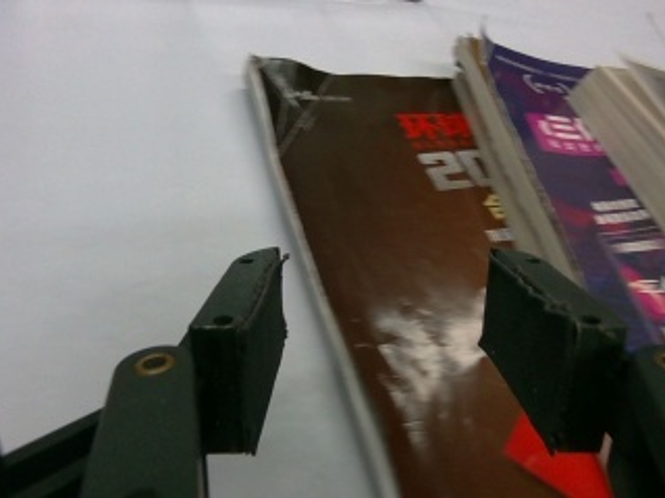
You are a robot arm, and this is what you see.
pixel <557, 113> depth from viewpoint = 214 mm
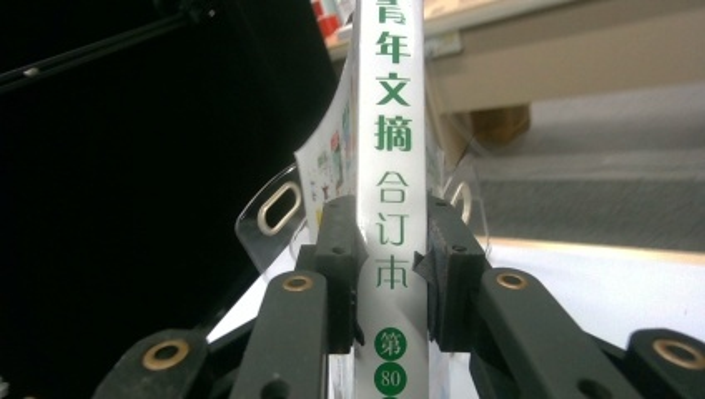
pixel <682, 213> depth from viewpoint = 1180 mm
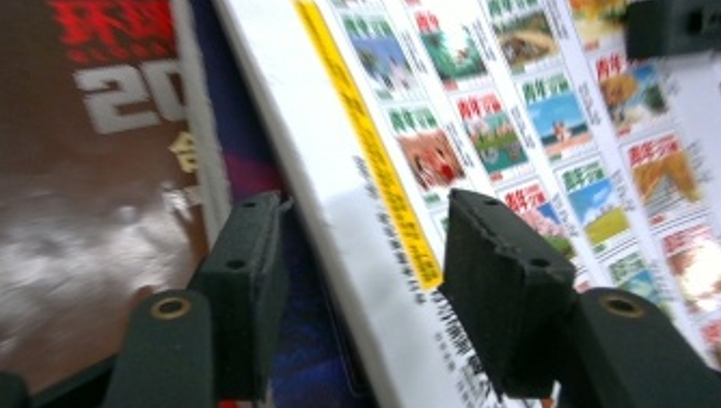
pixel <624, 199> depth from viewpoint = 203 mm
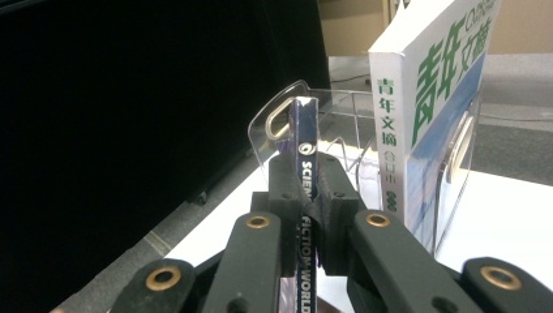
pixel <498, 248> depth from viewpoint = 299 mm
